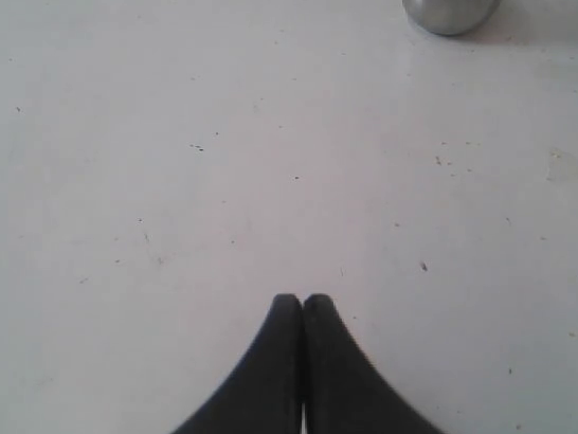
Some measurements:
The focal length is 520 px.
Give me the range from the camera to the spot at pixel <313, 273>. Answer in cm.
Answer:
26.7 cm.
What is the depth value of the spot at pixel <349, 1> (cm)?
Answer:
42.8 cm.
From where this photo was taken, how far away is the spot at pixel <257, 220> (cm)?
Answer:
28.7 cm.
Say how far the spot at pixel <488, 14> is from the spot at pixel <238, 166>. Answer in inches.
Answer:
8.7 in.
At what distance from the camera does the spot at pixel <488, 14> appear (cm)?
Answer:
37.6 cm.
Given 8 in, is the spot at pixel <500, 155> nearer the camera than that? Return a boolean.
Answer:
False
